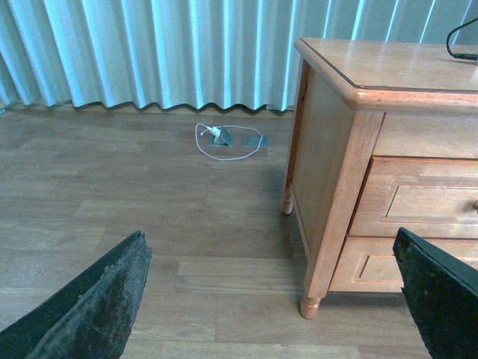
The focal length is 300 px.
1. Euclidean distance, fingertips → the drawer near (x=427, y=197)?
43.7 cm
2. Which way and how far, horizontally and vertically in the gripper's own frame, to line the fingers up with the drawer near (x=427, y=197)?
right by 27.4 cm; down by 17.3 cm
